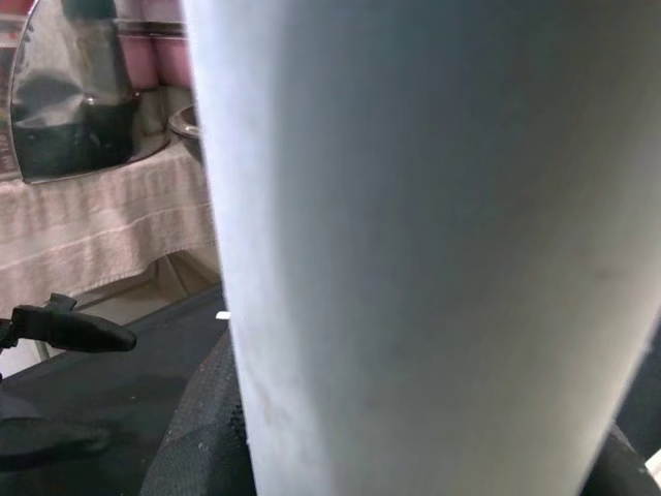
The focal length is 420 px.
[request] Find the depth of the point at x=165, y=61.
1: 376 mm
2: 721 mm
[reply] 2: 721 mm
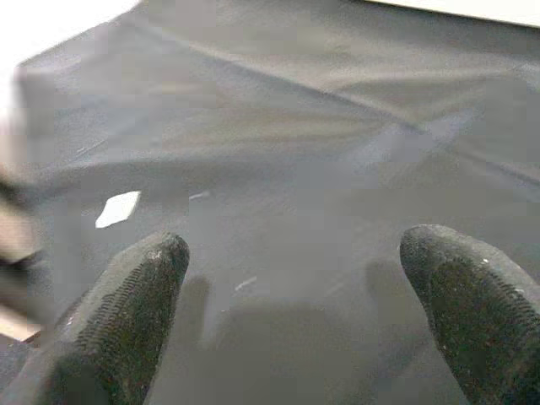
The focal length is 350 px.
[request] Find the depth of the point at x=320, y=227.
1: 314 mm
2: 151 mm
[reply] 2: 151 mm
